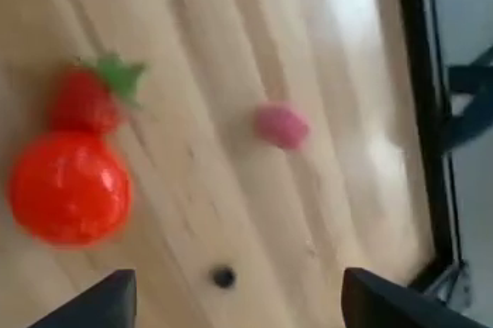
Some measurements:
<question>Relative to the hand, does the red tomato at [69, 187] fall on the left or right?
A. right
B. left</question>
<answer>B.</answer>
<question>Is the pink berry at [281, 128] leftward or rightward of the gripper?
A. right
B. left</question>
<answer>A.</answer>
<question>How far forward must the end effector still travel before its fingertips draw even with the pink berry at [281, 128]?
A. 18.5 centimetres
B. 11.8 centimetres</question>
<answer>A.</answer>
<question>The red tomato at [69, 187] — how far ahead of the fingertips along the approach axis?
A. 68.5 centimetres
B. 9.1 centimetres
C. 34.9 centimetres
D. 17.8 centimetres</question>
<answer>B.</answer>
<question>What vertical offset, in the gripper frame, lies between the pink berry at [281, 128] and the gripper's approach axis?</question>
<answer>Up by 0.4 centimetres.</answer>
